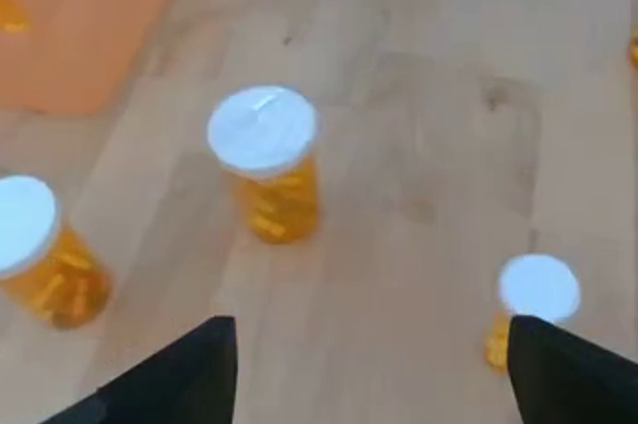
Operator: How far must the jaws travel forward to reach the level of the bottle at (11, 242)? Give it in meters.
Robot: Ignoring sideways offset, the bottle at (11, 242) is ahead of the fingertips along the approach axis by 0.118m.
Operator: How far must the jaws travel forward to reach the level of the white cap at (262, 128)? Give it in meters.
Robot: Ignoring sideways offset, the white cap at (262, 128) is ahead of the fingertips along the approach axis by 0.150m.
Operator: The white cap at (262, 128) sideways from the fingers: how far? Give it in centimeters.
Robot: The lateral move that lines the hand up with the white cap at (262, 128) is 3.5cm left.
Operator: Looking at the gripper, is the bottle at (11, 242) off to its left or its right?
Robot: Relative to the end effector, the bottle at (11, 242) falls on the left.
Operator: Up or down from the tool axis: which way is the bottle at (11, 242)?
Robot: For pointing at the bottle at (11, 242), the required vertical shift in the tool frame is down.
